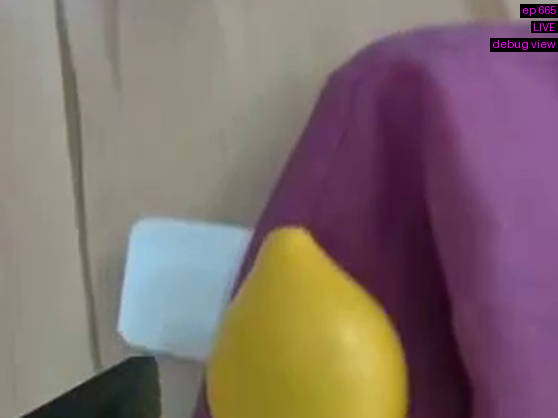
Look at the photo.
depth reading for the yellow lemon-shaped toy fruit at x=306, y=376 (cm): 13.6
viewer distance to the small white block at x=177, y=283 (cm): 17.5
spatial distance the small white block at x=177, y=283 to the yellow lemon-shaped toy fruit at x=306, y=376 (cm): 5.2
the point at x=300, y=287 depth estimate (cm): 14.3
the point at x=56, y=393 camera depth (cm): 16.7
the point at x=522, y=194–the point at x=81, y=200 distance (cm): 11.2
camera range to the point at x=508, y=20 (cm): 21.1
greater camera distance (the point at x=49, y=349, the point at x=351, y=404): point at x=49, y=349
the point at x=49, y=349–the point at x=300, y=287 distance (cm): 6.9
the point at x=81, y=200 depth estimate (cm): 18.3
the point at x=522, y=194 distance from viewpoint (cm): 16.6
